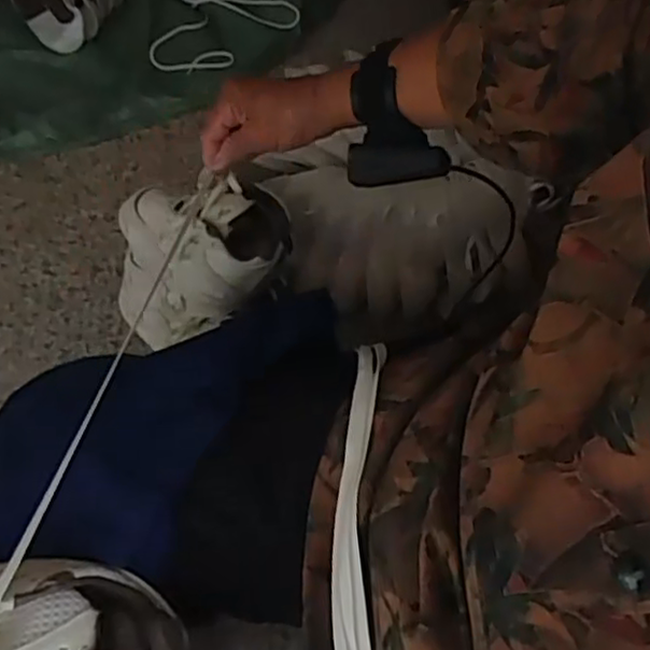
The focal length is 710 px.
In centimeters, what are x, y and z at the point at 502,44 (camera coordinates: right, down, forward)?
(10.0, -15.8, 39.4)

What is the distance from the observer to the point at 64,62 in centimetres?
123.5

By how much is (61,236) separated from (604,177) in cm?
93.9

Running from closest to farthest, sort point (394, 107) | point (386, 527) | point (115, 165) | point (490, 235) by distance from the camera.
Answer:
point (386, 527) < point (394, 107) < point (490, 235) < point (115, 165)

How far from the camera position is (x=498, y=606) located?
0.866ft

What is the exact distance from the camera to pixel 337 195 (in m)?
0.893

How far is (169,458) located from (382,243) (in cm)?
52.3

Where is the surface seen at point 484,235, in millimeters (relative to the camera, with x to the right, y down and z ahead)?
(201, -114, 896)

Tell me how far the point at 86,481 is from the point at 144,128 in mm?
856

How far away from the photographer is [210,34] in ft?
3.977

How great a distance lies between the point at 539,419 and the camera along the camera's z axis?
277 millimetres

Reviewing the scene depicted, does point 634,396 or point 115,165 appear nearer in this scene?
point 634,396

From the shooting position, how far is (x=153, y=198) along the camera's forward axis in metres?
0.808

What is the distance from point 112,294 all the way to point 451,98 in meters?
0.682

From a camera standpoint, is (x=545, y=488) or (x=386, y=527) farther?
(x=386, y=527)

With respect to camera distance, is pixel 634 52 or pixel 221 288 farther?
pixel 221 288

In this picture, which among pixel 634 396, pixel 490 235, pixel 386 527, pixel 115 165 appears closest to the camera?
pixel 634 396

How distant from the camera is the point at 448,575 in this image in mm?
324

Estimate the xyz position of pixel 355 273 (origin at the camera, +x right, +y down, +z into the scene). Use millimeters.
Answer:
(38, -65, 893)

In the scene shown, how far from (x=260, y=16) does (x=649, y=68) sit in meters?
1.038

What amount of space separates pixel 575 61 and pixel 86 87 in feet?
3.337

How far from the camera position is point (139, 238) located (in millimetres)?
837

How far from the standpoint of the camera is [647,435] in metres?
0.230
